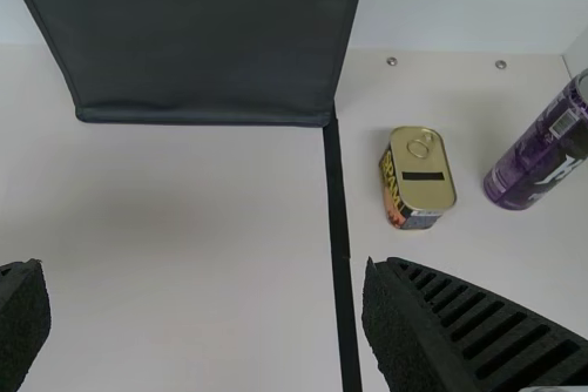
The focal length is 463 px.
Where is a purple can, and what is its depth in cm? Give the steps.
Position in the image: (548, 143)
Edge pixels: (536, 120), (582, 162)
Apparent size = √((582 − 536)² + (162 − 120)²) = 62 px
Actual size ≈ 5.3 cm
Depth = focal length × actual size ÷ apparent size = 463 × 5.3 ÷ 62 = 39.6 cm
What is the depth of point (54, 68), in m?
0.58
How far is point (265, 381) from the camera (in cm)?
42.3
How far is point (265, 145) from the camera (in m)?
0.54
